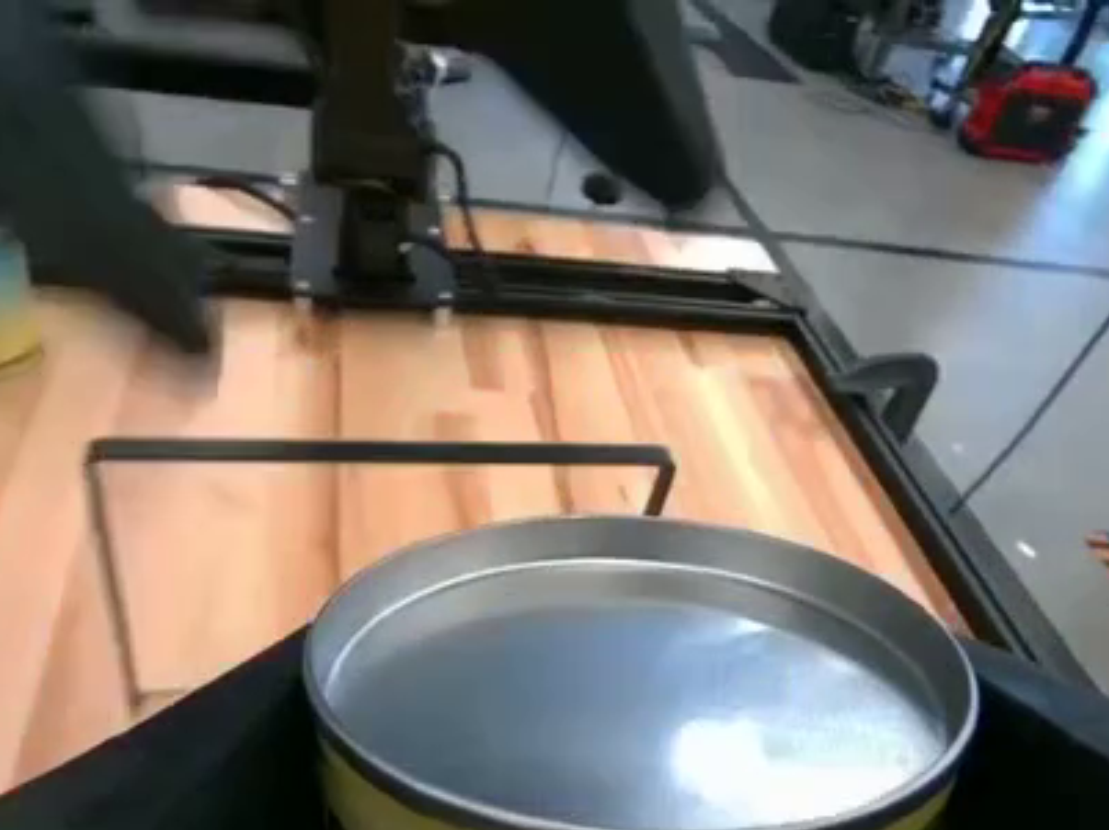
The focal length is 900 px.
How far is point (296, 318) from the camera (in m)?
0.67
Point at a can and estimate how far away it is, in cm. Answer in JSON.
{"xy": [638, 701], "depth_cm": 9.7}
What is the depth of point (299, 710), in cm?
8.7
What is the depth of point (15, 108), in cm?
9.3
